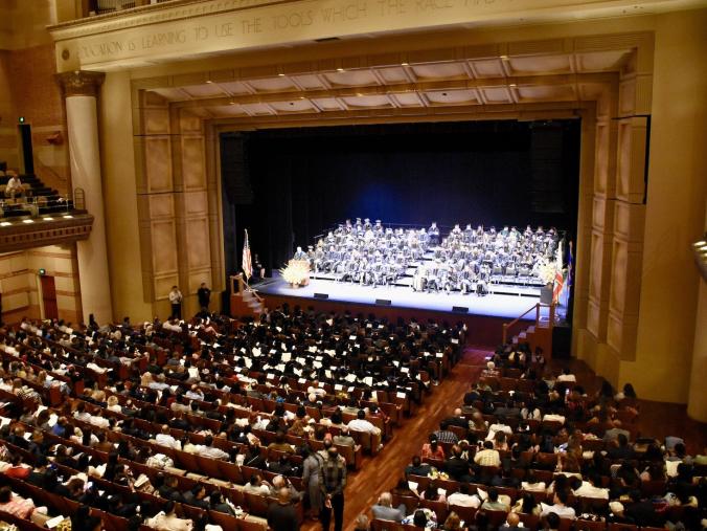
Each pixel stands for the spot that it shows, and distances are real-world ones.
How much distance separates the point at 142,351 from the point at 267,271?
8.30 metres

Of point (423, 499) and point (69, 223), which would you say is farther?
point (69, 223)

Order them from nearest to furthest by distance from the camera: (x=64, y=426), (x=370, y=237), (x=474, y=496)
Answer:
(x=474, y=496), (x=64, y=426), (x=370, y=237)

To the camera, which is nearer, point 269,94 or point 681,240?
point 681,240

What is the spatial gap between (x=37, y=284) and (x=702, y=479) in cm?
1959

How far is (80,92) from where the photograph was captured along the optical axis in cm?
1784

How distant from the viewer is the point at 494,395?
10.6 meters

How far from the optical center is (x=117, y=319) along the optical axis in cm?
1903

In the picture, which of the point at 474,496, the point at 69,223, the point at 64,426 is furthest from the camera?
the point at 69,223

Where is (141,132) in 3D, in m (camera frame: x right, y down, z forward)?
(-5.91, -3.70, 17.69)

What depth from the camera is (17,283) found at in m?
20.5

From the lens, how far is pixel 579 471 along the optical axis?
25.9 ft

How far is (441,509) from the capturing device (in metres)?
7.16

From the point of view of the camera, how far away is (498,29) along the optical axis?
1241cm

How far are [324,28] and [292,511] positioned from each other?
32.3ft

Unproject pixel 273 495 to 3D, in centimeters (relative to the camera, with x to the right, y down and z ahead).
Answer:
(-95, 273, 751)

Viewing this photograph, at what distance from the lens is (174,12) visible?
15.2 m

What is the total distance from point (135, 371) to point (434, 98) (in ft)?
30.2

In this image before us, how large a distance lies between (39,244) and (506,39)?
12975 mm

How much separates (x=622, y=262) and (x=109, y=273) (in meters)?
14.1

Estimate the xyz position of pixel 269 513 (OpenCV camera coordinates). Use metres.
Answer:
(-0.93, 2.75, 7.04)

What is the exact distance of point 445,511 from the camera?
7.14m

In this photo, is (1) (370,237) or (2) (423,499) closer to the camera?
(2) (423,499)
